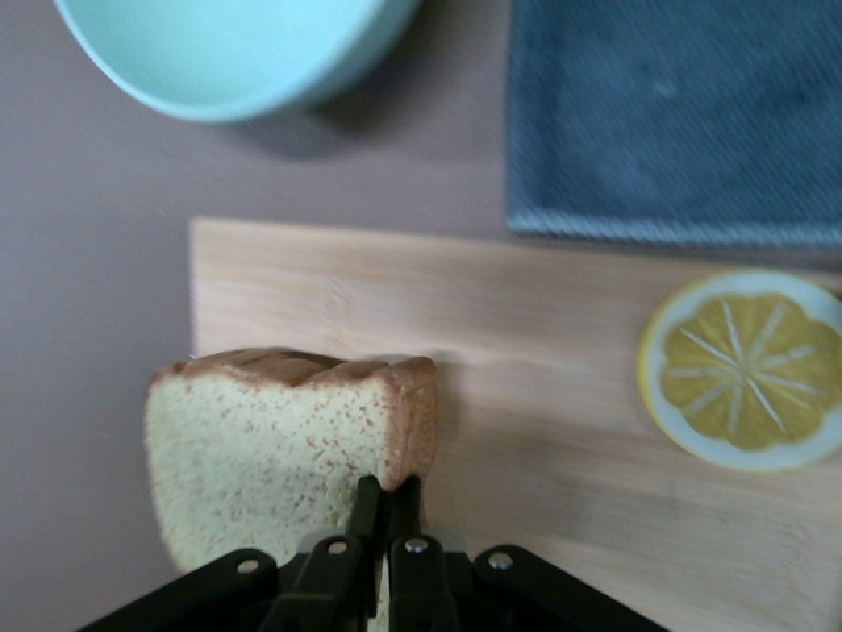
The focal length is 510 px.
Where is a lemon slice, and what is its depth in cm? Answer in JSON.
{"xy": [741, 365], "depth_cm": 14.5}
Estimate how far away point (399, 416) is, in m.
0.150
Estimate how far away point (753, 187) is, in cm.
14.6
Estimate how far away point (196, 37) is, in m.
0.180
